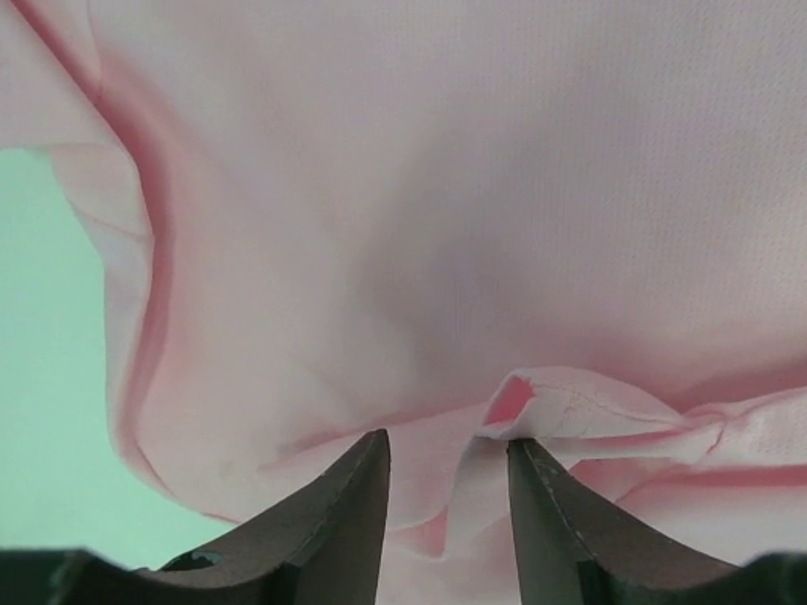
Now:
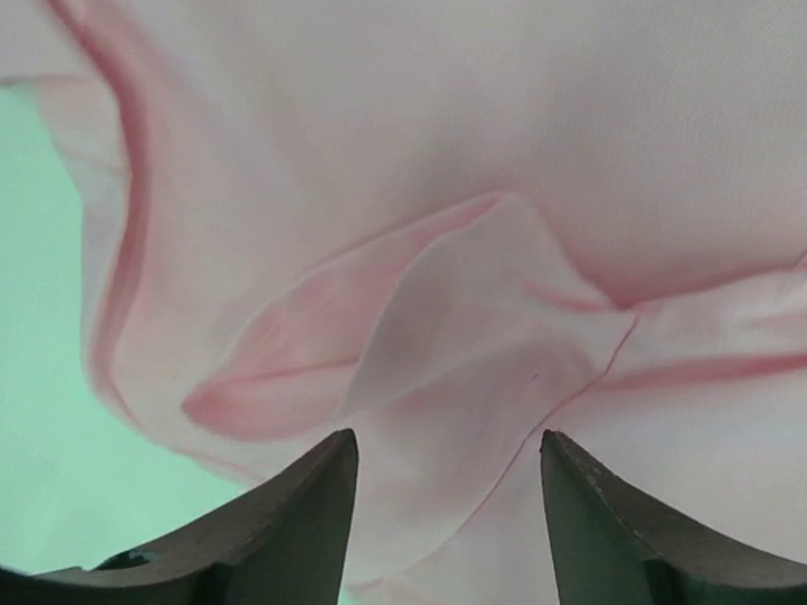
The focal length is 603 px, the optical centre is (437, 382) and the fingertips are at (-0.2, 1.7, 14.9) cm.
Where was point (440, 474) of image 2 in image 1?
[497, 553]
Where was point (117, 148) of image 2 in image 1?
[138, 213]
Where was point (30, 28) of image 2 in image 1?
[44, 96]
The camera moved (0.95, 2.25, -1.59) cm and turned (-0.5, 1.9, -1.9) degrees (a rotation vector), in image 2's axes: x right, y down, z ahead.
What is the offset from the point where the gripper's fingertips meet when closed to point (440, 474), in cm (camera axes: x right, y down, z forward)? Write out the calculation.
Match in image 1: (497, 553)
Lens distortion: small
Without the rotation = (497, 553) rotated by (0.5, -1.9, 1.9) degrees = (471, 548)
Parallax in y = 548 − 474 = 74 px
Pixels from centre = 548 − 382 = 166 px
Depth = (focal length × move down − pixels from centre × move ahead) / parallax = (603 × 2.25 − 166 × (-1.59)) / 74 = (1356.75 − (-263.94)) / 74 = 1620.69 / 74 = 21.9 cm
Right of the camera = (x − centre x) × depth / focal length = (440 − 437) × 21.9 / 603 = 0.1 cm
Down from the camera = (y − centre y) × depth / focal length = (474 − 382) × 21.9 / 603 = 3.3 cm
From the fingertips = (right, down, depth) − fingertips = (0.1, 3.3, 21.9) − (-0.2, 1.7, 14.9) = (0.3, 1.6, 7.0) cm
Between the fingers? no
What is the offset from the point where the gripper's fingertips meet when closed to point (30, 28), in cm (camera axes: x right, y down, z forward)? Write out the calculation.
Match in image 1: (44, 96)
Lens distortion: too large to triangulate
Depth ≈ 19.7 cm
Right of the camera ≈ -13.5 cm
Down from the camera ≈ -11.9 cm
From the fingertips = (right, down, depth) − fingertips = (-13.5, -11.9, 19.7) − (-0.2, 1.7, 14.9) = (-13.3, -13.6, 4.8) cm
Between the fingers? no
